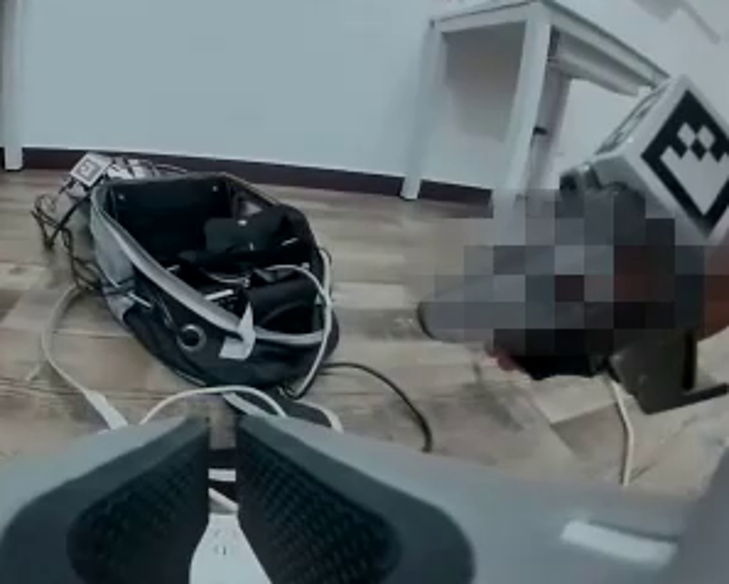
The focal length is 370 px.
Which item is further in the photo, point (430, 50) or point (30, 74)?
point (430, 50)

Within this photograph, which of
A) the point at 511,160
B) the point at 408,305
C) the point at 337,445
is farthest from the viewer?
the point at 511,160

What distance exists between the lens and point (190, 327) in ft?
1.31

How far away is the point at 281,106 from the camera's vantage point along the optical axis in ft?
4.23

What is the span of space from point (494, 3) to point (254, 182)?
1.08 metres

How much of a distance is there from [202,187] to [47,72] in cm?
99.0

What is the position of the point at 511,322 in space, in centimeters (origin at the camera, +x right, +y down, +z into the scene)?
(7.4, 1.6, 19.5)

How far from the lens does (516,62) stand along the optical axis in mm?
1568

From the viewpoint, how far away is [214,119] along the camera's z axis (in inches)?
47.48

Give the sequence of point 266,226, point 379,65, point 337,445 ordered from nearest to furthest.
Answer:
point 337,445
point 266,226
point 379,65

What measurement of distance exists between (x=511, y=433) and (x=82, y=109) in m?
1.54

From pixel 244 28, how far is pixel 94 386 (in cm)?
130.9

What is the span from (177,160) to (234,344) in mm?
1122

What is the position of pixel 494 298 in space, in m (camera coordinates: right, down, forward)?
(0.064, 0.004, 0.193)

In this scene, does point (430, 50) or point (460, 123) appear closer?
point (430, 50)

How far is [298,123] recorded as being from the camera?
135.0 centimetres

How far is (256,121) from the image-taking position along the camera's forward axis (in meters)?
1.28

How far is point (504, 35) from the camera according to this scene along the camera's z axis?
1.19m

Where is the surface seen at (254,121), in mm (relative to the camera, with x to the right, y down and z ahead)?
(-389, -652, 1274)

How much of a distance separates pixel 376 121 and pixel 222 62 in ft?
2.20

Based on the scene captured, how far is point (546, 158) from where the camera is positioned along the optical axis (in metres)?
1.89

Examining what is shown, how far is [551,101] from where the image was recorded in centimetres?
172.5

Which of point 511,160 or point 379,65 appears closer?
point 511,160
